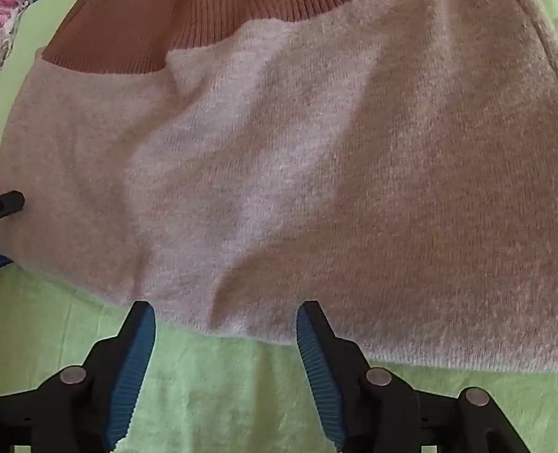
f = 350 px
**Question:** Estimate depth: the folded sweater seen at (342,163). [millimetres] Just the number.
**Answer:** 162

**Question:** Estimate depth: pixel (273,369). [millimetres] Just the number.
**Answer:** 161

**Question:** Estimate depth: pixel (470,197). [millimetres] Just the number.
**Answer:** 124

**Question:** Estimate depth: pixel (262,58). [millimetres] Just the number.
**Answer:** 176

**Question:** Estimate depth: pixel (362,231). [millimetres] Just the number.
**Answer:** 148

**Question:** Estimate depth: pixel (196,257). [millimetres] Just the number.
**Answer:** 182

